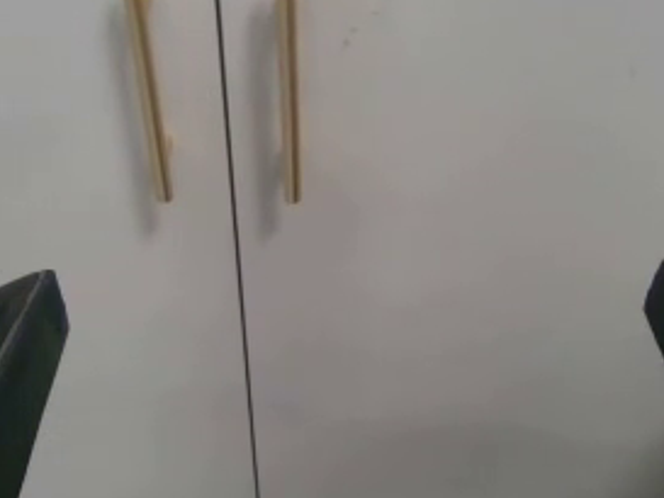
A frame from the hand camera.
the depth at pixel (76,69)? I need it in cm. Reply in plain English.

Looks like 43.2 cm.

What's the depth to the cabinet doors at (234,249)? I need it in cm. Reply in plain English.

50.0 cm from the camera.

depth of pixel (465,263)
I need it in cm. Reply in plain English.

About 50.8 cm from the camera.

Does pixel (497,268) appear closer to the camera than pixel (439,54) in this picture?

no

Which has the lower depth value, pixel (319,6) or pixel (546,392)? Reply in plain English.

It's pixel (319,6).

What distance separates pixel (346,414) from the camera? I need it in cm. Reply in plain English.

Approximately 58.7 cm.

